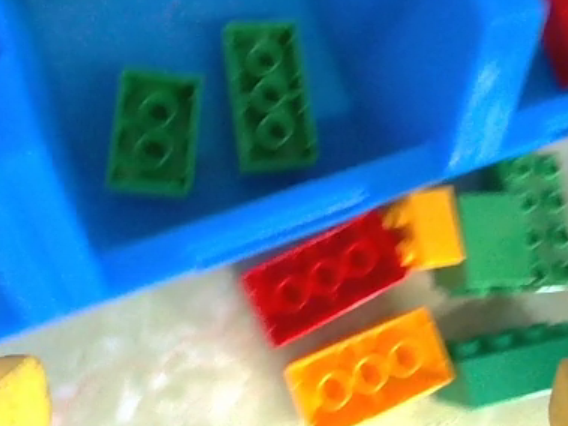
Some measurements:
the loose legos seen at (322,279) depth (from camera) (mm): 245
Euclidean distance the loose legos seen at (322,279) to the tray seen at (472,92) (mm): 97
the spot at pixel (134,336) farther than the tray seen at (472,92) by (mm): 50
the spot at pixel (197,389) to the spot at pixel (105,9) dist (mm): 169
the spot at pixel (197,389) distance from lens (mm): 246
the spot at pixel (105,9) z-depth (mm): 260
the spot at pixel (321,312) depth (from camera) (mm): 242
